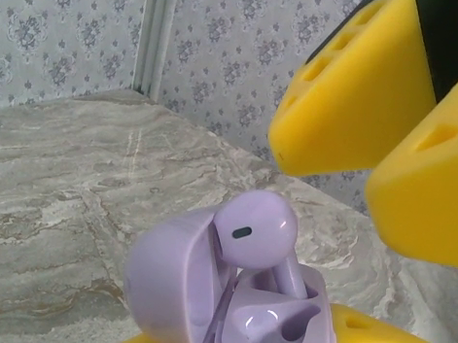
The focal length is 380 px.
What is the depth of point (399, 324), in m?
0.44
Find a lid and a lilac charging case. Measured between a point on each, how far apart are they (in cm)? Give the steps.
Lid: pixel (179, 287), depth ≈ 5.7 cm
Lilac charging case: pixel (272, 338), depth ≈ 7.0 cm
Gap across the image ≈ 1.9 cm
Depth gap = 7.0 - 5.7 = 1.3 cm
Distance = √(gap across the image² + depth gap²) = √(1.9² + 1.3²) = 2.3 cm
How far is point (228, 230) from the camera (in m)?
0.07
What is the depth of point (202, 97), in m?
0.80
